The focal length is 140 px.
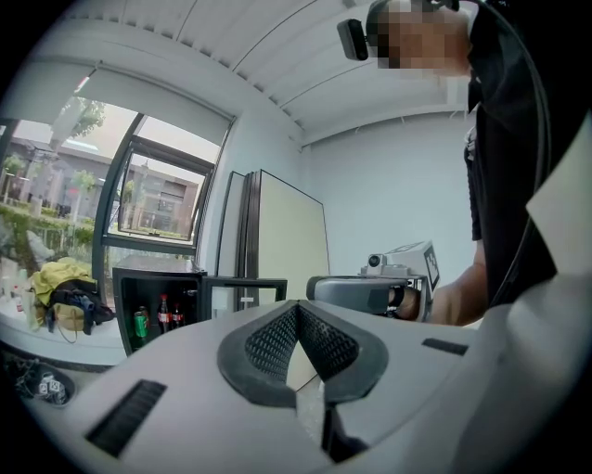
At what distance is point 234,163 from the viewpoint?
114.5 cm

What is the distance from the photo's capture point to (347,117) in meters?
1.384

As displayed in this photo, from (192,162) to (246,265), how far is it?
114.0 cm

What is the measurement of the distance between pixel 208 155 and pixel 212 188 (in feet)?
1.354

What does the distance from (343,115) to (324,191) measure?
103.9 centimetres

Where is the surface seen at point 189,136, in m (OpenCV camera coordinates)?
(-1.051, -0.990, 1.006)

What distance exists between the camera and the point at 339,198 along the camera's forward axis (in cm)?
149.5

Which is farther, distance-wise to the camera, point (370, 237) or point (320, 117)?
point (320, 117)

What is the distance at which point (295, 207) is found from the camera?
1219mm

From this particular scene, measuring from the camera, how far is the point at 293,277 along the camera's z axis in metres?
1.053

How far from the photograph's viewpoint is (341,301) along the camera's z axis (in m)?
0.111

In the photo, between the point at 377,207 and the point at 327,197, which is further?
the point at 327,197

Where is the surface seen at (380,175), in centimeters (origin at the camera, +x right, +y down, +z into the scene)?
(86.5, -62.5, 123.2)

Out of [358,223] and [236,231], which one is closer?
[236,231]

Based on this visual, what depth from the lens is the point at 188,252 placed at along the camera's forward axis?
3.679 feet

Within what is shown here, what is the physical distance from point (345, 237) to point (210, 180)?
1494 mm

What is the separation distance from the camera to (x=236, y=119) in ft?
4.084

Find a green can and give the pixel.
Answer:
[141,324]
